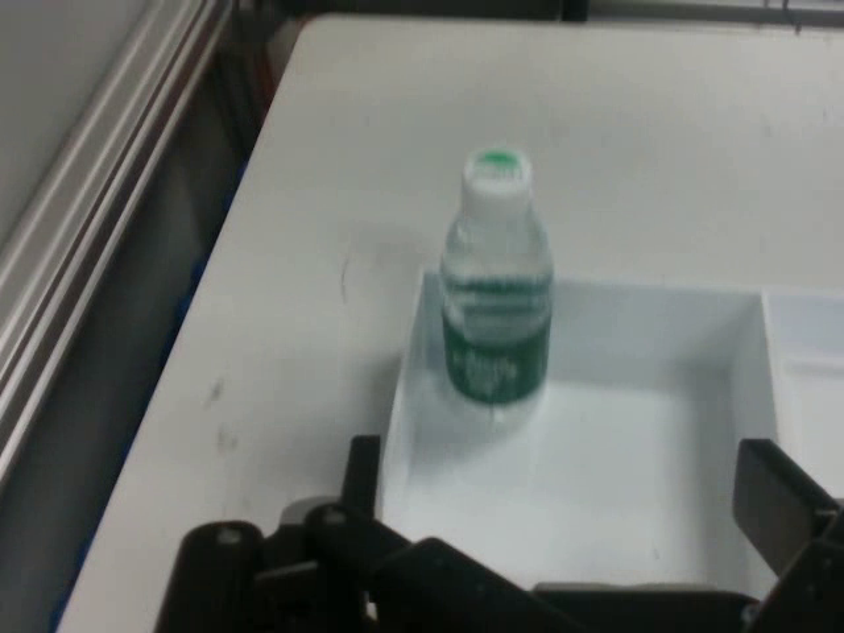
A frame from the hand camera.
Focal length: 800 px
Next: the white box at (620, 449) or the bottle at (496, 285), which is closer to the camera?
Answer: the bottle
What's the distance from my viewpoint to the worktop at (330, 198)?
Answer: ~61.5 cm
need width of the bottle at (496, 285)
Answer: ~5.5 cm
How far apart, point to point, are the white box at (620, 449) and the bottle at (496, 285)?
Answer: ~15.0 cm
